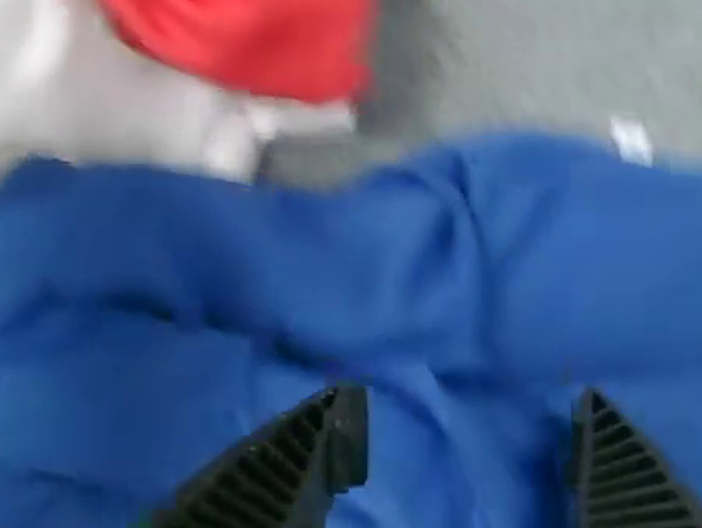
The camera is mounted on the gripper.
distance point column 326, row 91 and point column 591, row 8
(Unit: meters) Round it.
That's roughly 0.14 meters.
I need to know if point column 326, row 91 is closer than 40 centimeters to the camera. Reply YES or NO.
YES
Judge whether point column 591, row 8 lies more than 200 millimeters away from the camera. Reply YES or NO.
YES
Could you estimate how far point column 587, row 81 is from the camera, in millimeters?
The camera is 290 millimeters from point column 587, row 81.
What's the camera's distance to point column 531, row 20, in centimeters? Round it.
Approximately 29 centimeters.
